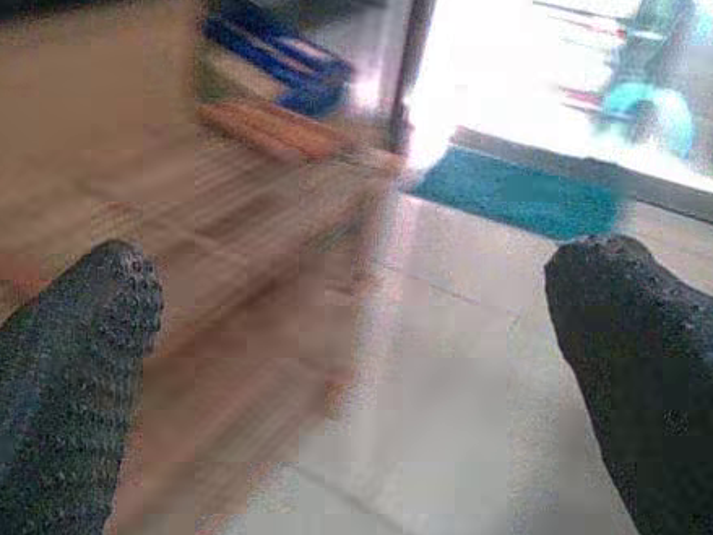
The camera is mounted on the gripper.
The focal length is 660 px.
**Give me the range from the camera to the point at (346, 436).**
Around 1003 mm.

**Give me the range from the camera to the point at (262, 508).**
Around 892 mm.

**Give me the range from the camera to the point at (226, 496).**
Around 865 mm.

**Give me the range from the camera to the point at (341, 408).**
Around 1022 mm.

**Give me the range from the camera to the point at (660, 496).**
Around 77 mm.

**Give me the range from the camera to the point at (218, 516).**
Around 857 mm.

